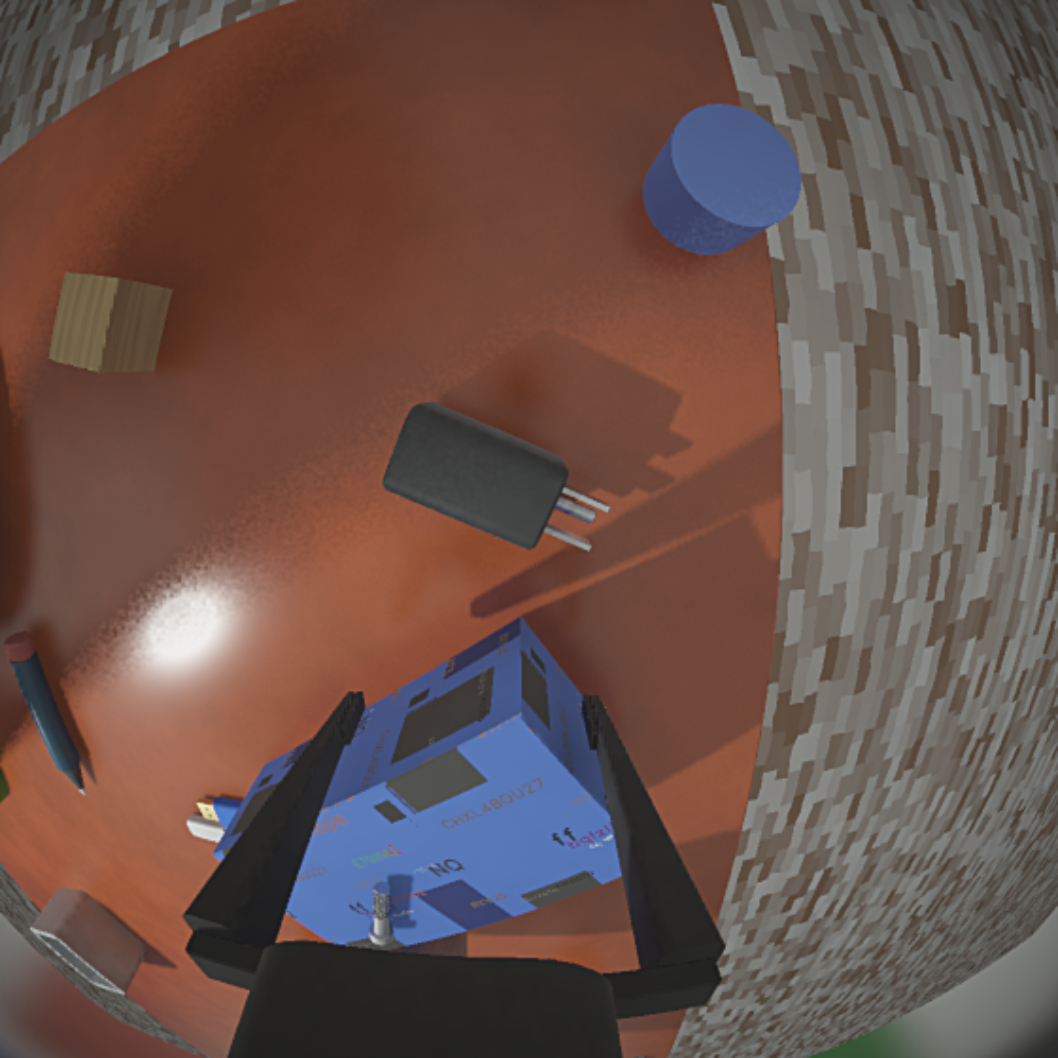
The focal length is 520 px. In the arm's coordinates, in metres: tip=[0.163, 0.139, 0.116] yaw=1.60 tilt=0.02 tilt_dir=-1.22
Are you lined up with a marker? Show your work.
Marker: pixel (44, 705)
Going straight down, the gripper lands at: (478, 654)
Offset right in the picture ~ -0.250 m
Offset up in the picture ~ -0.052 m
Picture right, in the arm's axes = (cos(yaw), sin(yaw)) = (cos(1.60), sin(1.60)) = (-0.029, 1.000)
Picture up, in the arm's axes = (-sin(yaw), cos(yaw)) = (-1.000, -0.029)
Move = offset right * picture right + offset up * picture up = -0.250 * (-0.029, 1.000) + (-0.052) * (-1.000, -0.029) = (0.059, -0.248) m
Target = tip + move = (0.163, 0.139) + (0.059, -0.248) = (0.222, -0.109) m
Length of the move = sqrt(0.059**2 + (-0.248)**2) = 0.255 m
Lined up (within 0.02 m)? 0.255 >= 0.02, so no
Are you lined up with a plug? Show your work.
Plug: pixel (218, 809)
Going straight down, the gripper lands at: (478, 654)
Offset right in the picture ~ -0.139 m
Offset up in the picture ~ -0.100 m
Picture right, in the arm's axes = (cos(yaw), sin(yaw)) = (cos(1.60), sin(1.60)) = (-0.029, 1.000)
Picture up, in the arm's axes = (-sin(yaw), cos(yaw)) = (-1.000, -0.029)
Move = offset right * picture right + offset up * picture up = -0.139 * (-0.029, 1.000) + (-0.100) * (-1.000, -0.029) = (0.104, -0.136) m
Target = tip + move = (0.163, 0.139) + (0.104, -0.136) = (0.267, 0.003) m
Length of the move = sqrt(0.104**2 + (-0.136)**2) = 0.171 m
Lined up (within 0.02 m)? 0.171 >= 0.02, so no
